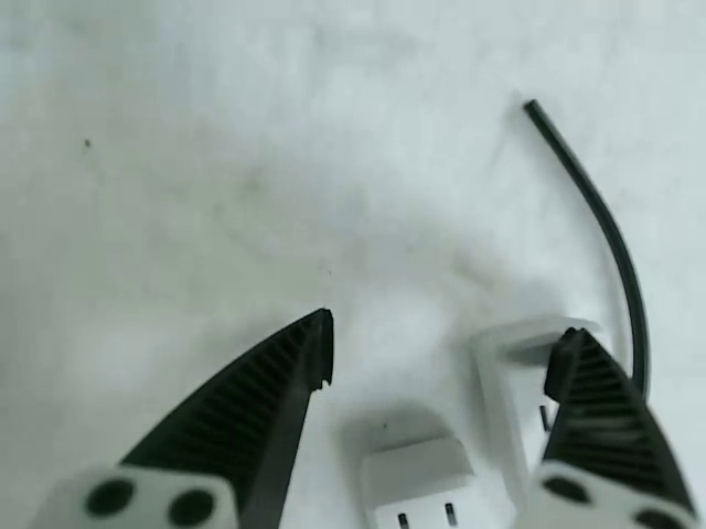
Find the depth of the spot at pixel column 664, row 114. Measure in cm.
13.4
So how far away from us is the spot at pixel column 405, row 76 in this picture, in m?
0.131
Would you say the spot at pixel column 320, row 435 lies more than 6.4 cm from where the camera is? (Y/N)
Y
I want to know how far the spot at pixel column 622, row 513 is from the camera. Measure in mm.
69
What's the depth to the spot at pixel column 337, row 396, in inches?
5.6
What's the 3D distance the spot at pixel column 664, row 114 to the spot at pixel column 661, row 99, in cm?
0.4
